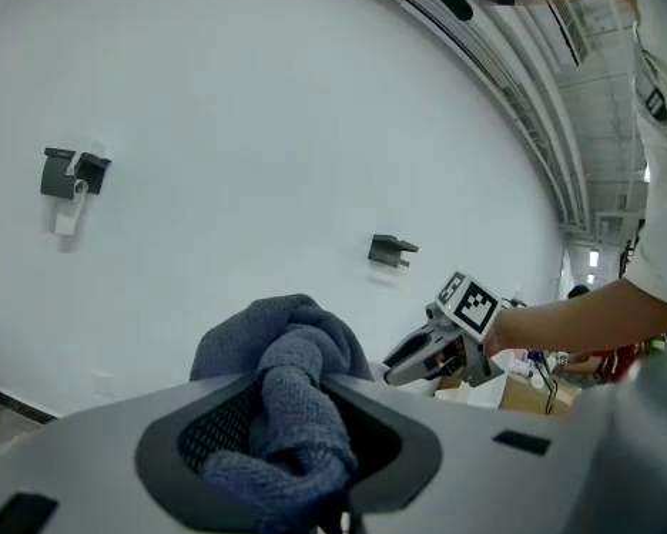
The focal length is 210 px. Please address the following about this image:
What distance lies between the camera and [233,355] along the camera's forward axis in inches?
3.56

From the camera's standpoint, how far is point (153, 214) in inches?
18.80

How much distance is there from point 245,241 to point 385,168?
0.632 m

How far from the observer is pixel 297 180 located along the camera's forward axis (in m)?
0.686

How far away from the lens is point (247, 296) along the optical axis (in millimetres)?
654

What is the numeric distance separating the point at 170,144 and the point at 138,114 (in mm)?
154

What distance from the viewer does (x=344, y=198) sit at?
0.782 meters

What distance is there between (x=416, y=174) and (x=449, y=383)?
3.973 feet

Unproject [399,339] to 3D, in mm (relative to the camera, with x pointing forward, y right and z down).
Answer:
(1040, 335, 353)

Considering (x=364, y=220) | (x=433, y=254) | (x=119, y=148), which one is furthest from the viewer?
(x=433, y=254)

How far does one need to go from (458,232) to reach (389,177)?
22.37 inches

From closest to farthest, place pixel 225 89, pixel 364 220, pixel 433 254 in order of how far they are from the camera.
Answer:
1. pixel 225 89
2. pixel 364 220
3. pixel 433 254

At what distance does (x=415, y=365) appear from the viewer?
296 millimetres

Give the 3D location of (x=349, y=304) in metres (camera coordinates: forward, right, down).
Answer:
(0.857, 0.067, 0.147)

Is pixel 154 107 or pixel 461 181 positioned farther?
pixel 461 181

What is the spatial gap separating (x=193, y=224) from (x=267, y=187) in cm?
26.0

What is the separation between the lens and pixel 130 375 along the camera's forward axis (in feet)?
1.554

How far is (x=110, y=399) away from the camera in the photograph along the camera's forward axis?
0.430 meters

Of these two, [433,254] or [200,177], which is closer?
[200,177]

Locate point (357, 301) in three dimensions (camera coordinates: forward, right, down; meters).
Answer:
(0.872, 0.097, 0.137)

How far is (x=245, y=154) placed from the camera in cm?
59.1

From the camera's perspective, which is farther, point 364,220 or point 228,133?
point 364,220

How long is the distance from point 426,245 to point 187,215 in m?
1.012
